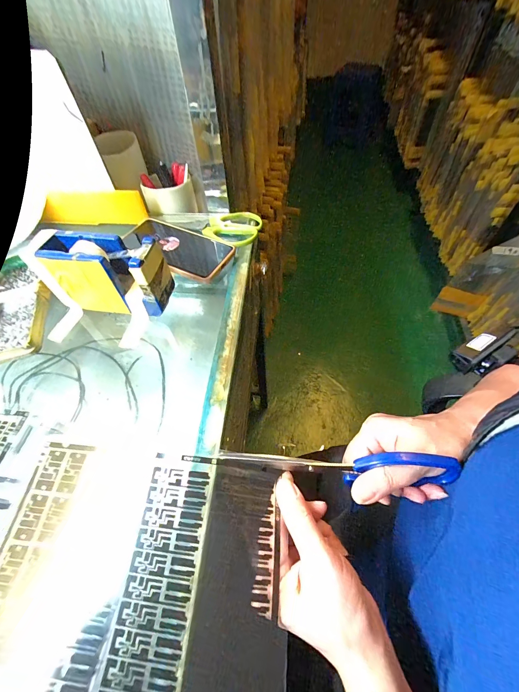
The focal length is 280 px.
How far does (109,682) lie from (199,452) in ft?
0.463

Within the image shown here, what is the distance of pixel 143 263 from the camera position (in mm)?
278

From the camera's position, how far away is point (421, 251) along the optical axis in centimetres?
126.1

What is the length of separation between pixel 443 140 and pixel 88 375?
1.641 meters

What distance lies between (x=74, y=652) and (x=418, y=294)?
144.5 cm

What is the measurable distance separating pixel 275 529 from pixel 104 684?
5.22 inches

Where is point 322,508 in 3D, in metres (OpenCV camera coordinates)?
(0.050, 0.129, 0.223)

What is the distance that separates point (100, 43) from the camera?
0.381 m

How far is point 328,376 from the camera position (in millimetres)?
1117

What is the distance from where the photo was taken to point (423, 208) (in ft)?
4.336

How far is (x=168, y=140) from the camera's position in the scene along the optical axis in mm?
451

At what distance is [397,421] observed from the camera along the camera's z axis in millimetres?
239

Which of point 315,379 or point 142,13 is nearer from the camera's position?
point 142,13

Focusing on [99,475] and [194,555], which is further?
[99,475]

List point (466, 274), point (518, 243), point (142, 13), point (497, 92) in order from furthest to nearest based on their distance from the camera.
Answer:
1. point (497, 92)
2. point (466, 274)
3. point (518, 243)
4. point (142, 13)

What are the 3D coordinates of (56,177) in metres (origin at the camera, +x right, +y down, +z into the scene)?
(-0.294, -0.245, 0.408)

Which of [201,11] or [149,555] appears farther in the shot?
[201,11]

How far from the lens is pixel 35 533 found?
0.210 metres

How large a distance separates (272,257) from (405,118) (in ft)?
4.301

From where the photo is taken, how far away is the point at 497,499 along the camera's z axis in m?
0.172

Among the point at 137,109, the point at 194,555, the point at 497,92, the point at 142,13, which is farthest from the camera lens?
the point at 497,92

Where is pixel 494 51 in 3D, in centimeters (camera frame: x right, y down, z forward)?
(83.3, -104.5, 99.9)
